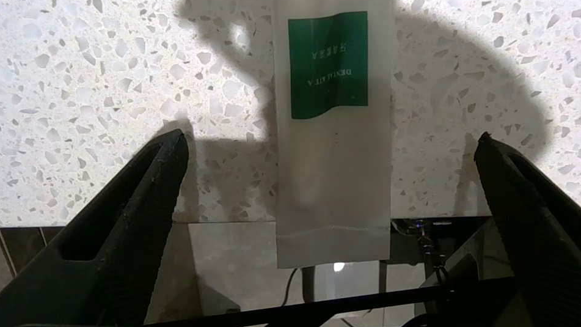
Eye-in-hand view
what depth is the long packet @ (330,125) at
Use cm.
Answer:
13.3 cm
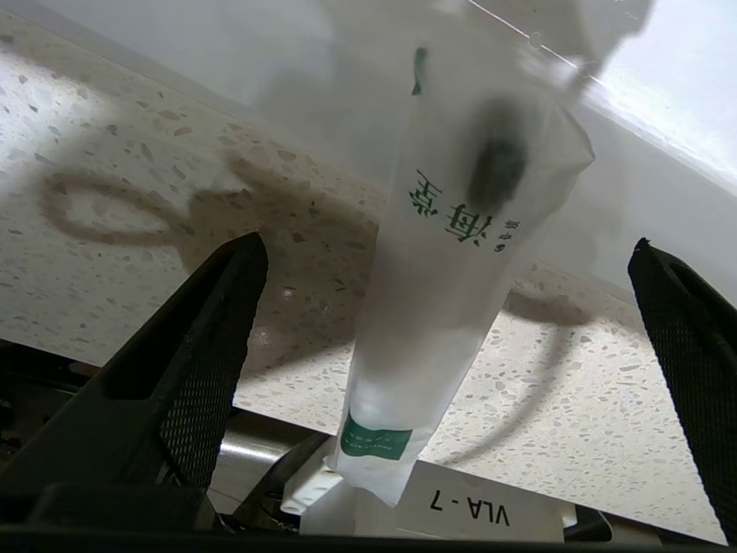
what depth is point (596,225) at
Use cm.
Answer:
18.3 cm
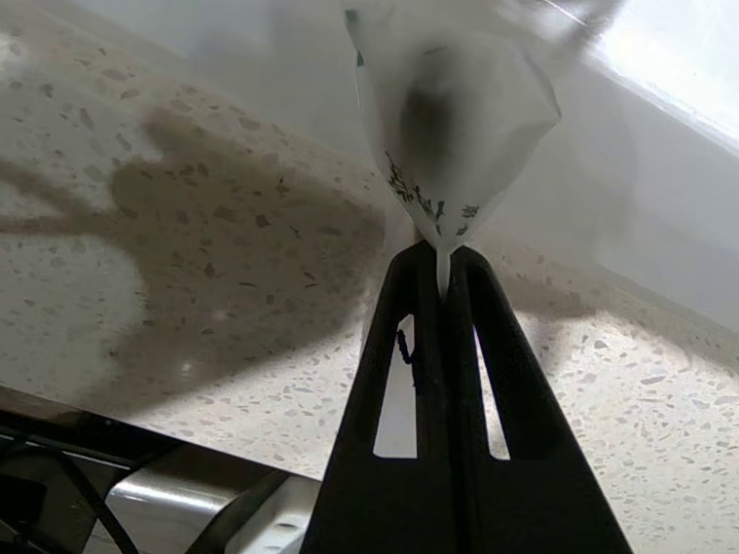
what depth is point (328,285) at
Use cm.
Answer:
15.6 cm
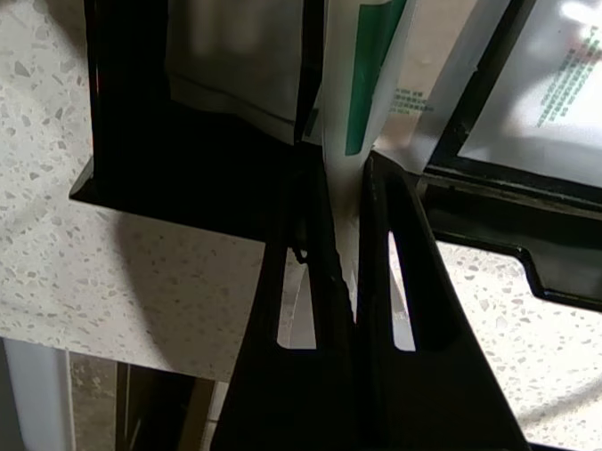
what depth is point (554,84) at
Use cm.
Answer:
15.4 cm
